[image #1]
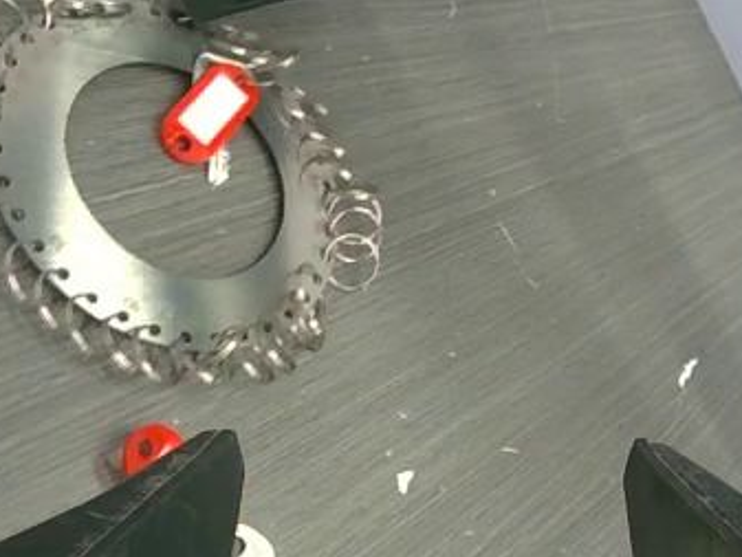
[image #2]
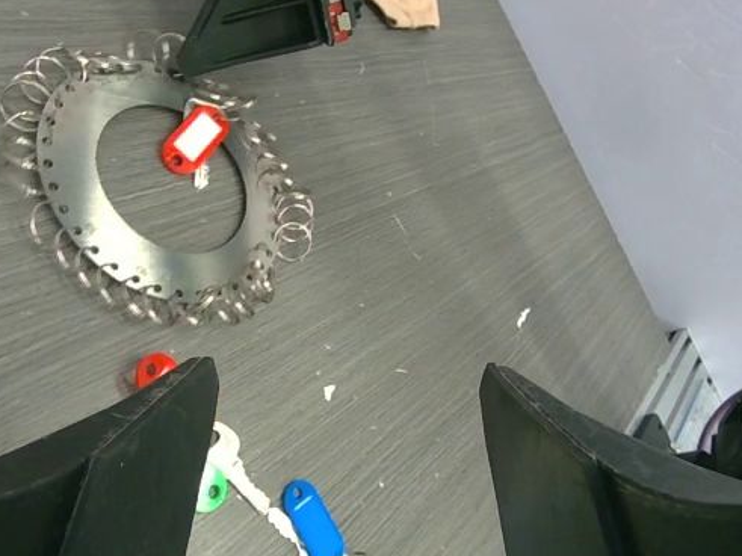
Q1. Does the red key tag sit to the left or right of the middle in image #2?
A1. left

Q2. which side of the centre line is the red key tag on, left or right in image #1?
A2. left

